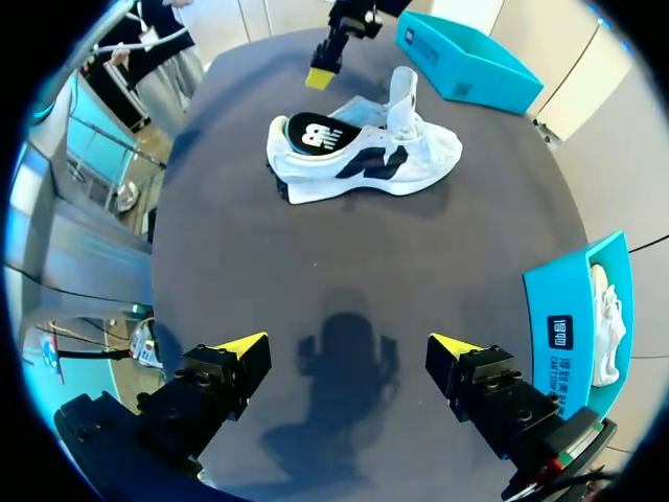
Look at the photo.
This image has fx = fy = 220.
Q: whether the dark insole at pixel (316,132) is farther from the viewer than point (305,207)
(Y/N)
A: N
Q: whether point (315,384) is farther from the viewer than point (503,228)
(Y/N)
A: N
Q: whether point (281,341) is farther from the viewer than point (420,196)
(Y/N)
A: N
